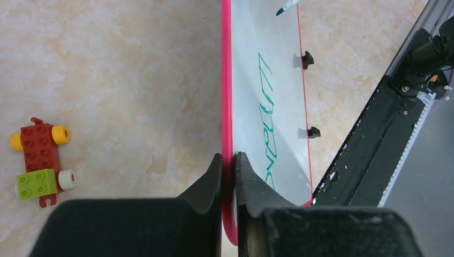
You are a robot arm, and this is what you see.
> If the gripper's lateral error is its position minus the small brick toy car at [46, 180]'s, with leftward positive in the camera view, is that error positive or negative?
1) positive 2) negative
2
> Where, left or right, would the small brick toy car at [46, 180] be in a top-bottom flipped copy of the picture?
1) left 2) right
1
